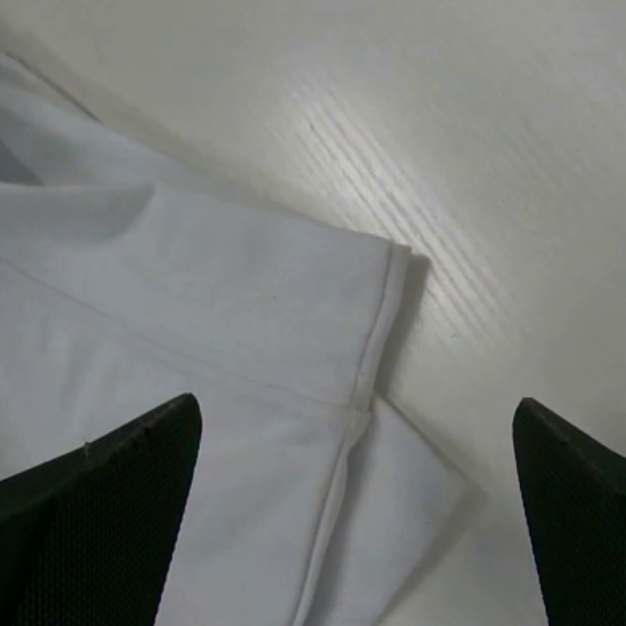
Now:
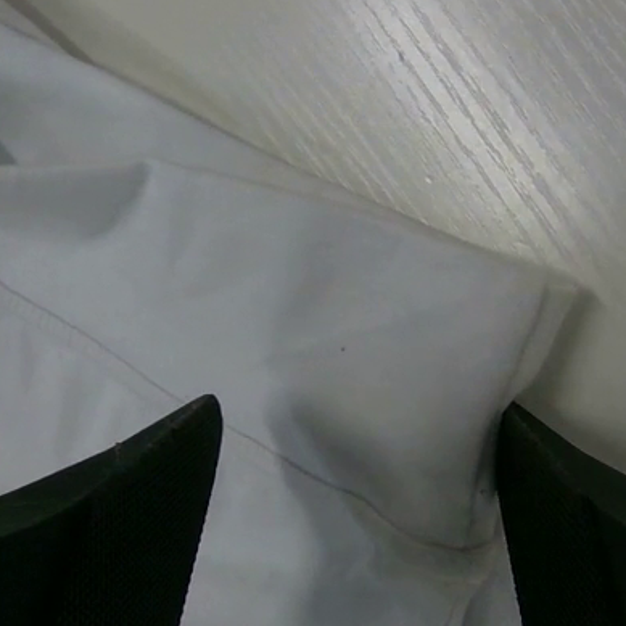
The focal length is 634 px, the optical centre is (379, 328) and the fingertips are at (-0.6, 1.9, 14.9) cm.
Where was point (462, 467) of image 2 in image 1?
[348, 357]
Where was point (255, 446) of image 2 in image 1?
[216, 366]
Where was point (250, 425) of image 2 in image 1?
[212, 354]
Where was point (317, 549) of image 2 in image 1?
[254, 430]
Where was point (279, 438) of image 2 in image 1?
[231, 360]
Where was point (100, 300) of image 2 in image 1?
[107, 282]
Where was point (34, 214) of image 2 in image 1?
[64, 225]
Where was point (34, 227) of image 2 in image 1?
[62, 234]
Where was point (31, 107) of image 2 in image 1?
[67, 155]
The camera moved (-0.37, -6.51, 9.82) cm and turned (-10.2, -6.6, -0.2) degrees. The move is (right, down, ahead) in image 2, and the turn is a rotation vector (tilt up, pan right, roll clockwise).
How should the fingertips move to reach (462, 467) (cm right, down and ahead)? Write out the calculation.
Same point in image 1: (348, 357)
Lens distortion: small
With the camera's turn undone = (348, 357) rotated by (10.2, 6.6, 0.2) degrees = (421, 243)
Disparity in y = 243 - 467 = -224 px
Pixels from centre = 243 - 328 = -85 px
Depth = (focal length * move down - pixels from centre * move ahead) / disparity = (634 * (-6.51) - (-85) * 9.82) / (-224) = (-4127.34 - (-834.7)) / (-224) = -3292.64 / (-224) = 14.7 cm
Right of the camera = (x - centre x) * depth / focal length = (462 - 379) * 14.7 / 634 = 1.9 cm
Down from the camera = (y - centre y) * depth / focal length = (467 - 328) * 14.7 / 634 = 3.2 cm
From the fingertips = (right, down, depth) - fingertips = (1.9, 3.2, 14.7) - (-0.6, 1.9, 14.9) = (2.5, 1.3, -0.2) cm
Between the fingers? maybe
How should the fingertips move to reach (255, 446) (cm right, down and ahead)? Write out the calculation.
Same point in image 1: (216, 366)
Lens distortion: small
With the camera's turn undone = (216, 366) rotated by (10.2, 6.6, 0.2) degrees = (292, 253)
Disparity in y = 253 - 446 = -193 px
Pixels from centre = 253 - 328 = -75 px
Depth = (focal length * move down - pixels from centre * move ahead) / disparity = (634 * (-6.51) - (-75) * 9.82) / (-193) = (-4127.34 - (-736.5)) / (-193) = -3390.84 / (-193) = 17.6 cm
Right of the camera = (x - centre x) * depth / focal length = (255 - 379) * 17.6 / 634 = -3.4 cm
Down from the camera = (y - centre y) * depth / focal length = (446 - 328) * 17.6 / 634 = 3.3 cm
From the fingertips = (right, down, depth) - fingertips = (-3.4, 3.3, 17.6) - (-0.6, 1.9, 14.9) = (-2.8, 1.4, 2.7) cm
Between the fingers? no
